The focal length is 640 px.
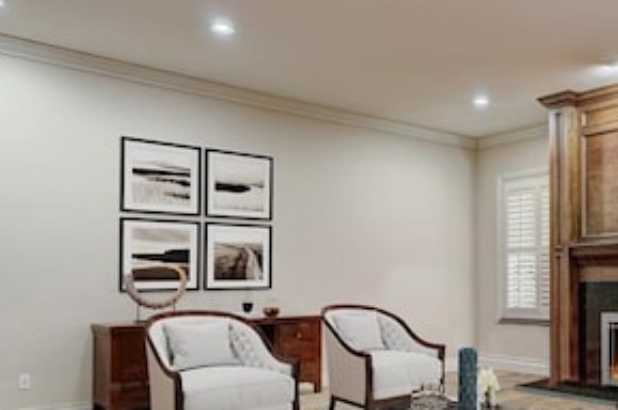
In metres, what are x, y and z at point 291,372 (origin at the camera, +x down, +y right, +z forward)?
(1.12, -0.10, 4.30)

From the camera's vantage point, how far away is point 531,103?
658cm

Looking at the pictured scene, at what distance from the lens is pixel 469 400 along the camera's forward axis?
3043mm

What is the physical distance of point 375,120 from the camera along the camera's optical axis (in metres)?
7.41

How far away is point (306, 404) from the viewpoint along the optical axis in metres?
5.62

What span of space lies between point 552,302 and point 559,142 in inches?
62.8

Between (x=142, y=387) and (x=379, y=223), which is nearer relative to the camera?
(x=142, y=387)

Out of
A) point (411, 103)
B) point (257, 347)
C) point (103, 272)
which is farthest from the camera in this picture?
point (411, 103)

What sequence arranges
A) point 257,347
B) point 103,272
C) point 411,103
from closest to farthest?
point 257,347
point 103,272
point 411,103

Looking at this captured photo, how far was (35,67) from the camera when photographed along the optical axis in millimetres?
5674

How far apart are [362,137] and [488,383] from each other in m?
4.50

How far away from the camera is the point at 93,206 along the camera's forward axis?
18.9 feet

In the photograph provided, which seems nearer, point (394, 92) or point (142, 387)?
point (142, 387)

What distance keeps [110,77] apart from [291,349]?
277 cm

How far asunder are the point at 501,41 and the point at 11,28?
3.56 meters

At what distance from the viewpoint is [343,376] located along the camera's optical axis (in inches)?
196

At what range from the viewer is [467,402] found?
3055mm

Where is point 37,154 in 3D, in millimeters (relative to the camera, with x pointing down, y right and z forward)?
(-345, -2009, 5594)

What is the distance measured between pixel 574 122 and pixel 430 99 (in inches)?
57.3

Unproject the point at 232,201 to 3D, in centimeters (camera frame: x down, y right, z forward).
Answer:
(0, -67, 638)

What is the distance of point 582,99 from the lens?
233 inches

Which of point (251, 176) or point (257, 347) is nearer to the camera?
point (257, 347)

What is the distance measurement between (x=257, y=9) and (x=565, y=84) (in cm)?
297
